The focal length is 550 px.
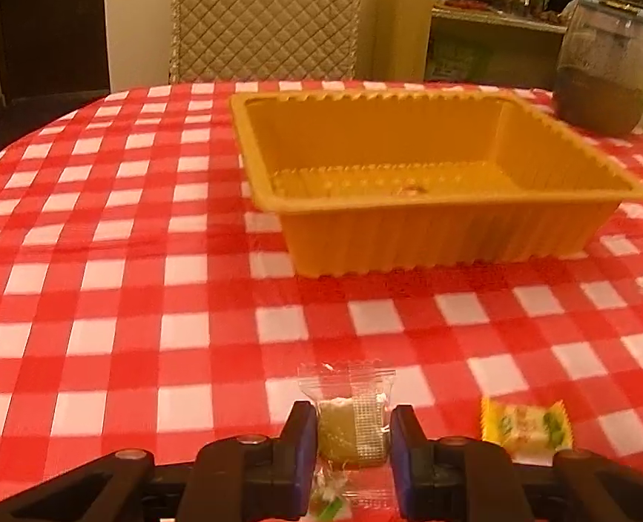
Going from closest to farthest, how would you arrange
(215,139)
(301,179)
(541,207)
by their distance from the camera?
(541,207) < (301,179) < (215,139)

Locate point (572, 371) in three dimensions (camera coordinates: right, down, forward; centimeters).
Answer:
(14.3, 6.3, 28.9)

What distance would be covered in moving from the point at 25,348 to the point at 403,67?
3.693 ft

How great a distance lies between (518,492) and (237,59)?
1249mm

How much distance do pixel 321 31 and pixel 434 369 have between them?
1087mm

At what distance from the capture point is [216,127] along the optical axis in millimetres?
545

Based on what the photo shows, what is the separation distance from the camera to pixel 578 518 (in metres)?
0.073

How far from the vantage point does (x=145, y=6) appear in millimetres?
1314

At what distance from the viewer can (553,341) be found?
310 mm

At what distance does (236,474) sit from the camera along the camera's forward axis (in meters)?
0.086

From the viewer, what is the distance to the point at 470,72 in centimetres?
149.3

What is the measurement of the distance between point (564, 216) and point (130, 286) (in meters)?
0.286

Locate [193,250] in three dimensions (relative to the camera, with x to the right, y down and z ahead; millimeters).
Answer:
(-86, -7, 366)

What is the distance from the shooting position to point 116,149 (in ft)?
1.655

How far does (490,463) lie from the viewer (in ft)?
0.294

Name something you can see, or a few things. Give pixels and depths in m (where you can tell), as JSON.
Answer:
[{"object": "small green-and-white candy", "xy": [330, 499]}, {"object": "clear-wrapped greenish snack", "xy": [348, 432]}, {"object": "empty orange plastic tray", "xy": [526, 124], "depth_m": 0.470}, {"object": "yellow wrapped candy", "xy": [526, 426], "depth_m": 0.244}]

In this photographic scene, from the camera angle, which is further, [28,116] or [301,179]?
[28,116]

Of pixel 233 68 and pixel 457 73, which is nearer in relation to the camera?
pixel 233 68
